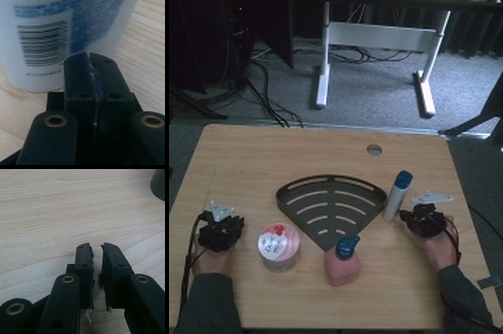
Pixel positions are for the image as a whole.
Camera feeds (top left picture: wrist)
distance from camera to point [117, 92] in mm? Tell me briefly.

About 82mm from the camera.

distance from camera to point [45, 6] in mm? Tell me briefly.

About 78mm from the camera.

distance from camera to point [119, 54] in mm? Tell me briefly.

About 139mm from the camera.

distance from camera to point [79, 95] in mm? Tell me briefly.

About 81mm from the camera.

distance from camera to point [6, 72] in mm? Tell me briefly.

About 119mm from the camera.

